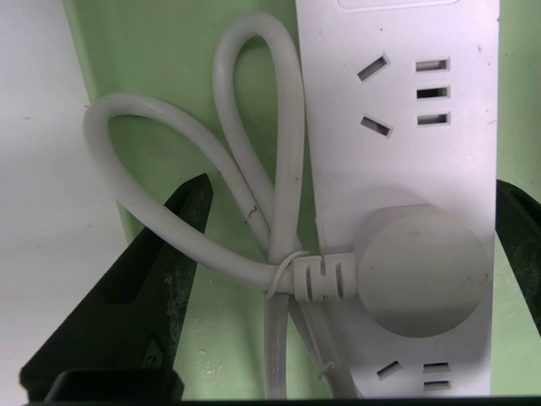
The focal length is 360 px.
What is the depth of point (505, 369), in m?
0.145
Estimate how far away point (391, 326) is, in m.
0.086
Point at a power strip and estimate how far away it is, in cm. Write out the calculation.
Position in the image: (399, 55)
Edge pixels: (315, 198), (495, 198)
Apparent span = 495 - 315 = 180 px
Real span ≈ 4.7 cm
Depth = focal length × real span / apparent span = 360 × 4.7 / 180 = 9.4 cm
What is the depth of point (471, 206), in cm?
9.4
